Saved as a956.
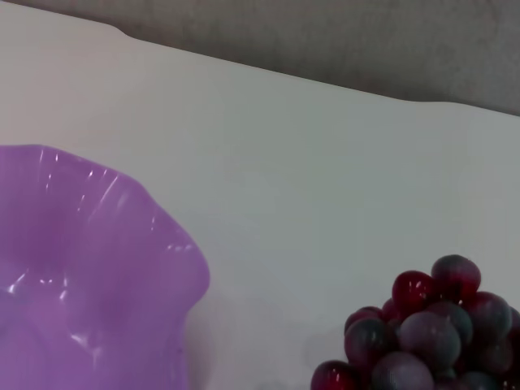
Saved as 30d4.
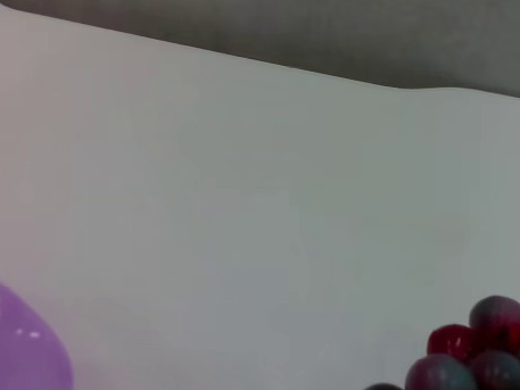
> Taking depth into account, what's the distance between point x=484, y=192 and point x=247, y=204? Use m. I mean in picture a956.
roughly 0.180 m
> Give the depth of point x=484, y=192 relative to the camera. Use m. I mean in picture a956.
roughly 0.369 m
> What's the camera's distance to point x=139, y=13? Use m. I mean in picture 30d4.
roughly 0.561 m
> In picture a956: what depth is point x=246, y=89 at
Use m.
roughly 0.485 m
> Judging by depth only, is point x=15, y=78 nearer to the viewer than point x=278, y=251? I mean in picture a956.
no
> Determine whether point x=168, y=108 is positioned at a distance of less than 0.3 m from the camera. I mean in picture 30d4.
no
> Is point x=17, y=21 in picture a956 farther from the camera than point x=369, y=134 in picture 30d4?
yes
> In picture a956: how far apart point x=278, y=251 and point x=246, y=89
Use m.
roughly 0.241 m
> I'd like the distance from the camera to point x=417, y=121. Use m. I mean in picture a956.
roughly 0.462 m
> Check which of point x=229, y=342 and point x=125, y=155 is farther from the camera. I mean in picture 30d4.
point x=125, y=155
